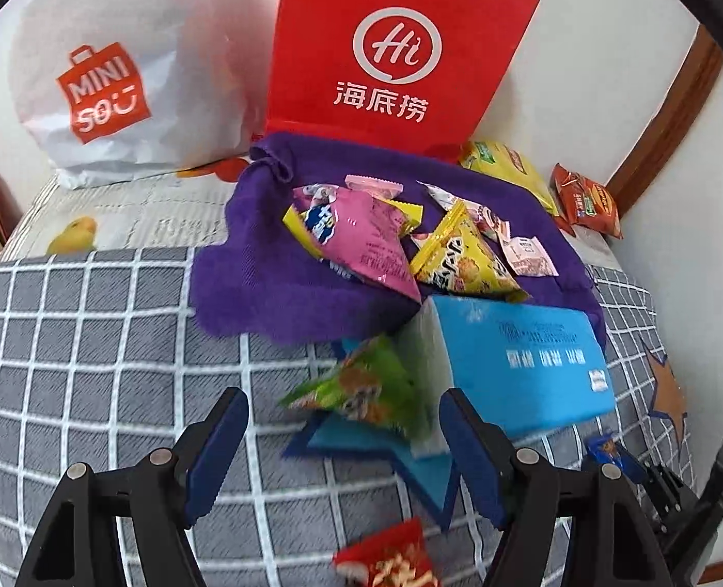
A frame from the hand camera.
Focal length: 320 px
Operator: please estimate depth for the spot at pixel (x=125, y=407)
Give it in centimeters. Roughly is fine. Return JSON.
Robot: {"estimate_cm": 14}
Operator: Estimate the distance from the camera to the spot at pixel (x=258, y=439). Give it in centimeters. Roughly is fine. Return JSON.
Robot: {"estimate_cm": 16}
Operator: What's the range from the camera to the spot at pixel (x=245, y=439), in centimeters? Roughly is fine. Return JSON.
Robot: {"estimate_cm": 15}
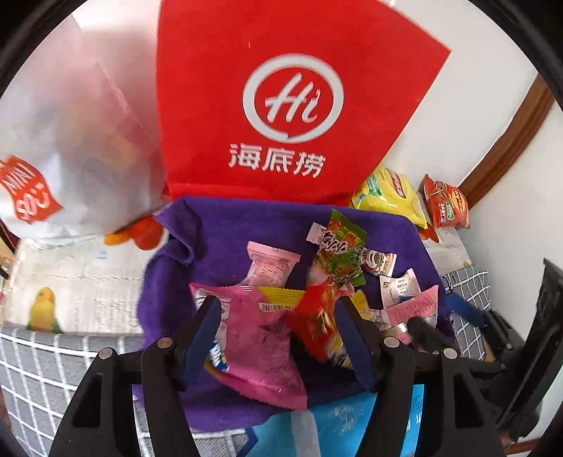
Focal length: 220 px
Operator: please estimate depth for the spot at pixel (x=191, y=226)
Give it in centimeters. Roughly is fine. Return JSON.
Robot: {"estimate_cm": 21}
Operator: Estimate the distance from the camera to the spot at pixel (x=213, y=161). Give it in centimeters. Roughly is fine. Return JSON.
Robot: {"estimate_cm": 19}
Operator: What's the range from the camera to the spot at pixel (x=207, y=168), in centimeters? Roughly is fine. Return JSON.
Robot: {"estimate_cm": 20}
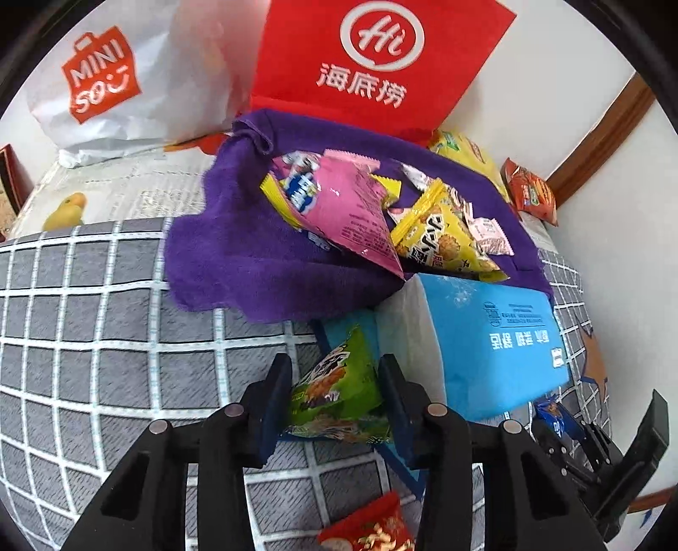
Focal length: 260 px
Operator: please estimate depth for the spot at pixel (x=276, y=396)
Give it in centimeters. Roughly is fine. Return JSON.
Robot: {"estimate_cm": 9}
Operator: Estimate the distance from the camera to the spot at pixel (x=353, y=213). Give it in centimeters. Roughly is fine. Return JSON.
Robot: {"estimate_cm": 14}
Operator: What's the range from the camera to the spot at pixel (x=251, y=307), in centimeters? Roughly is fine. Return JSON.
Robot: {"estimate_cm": 13}
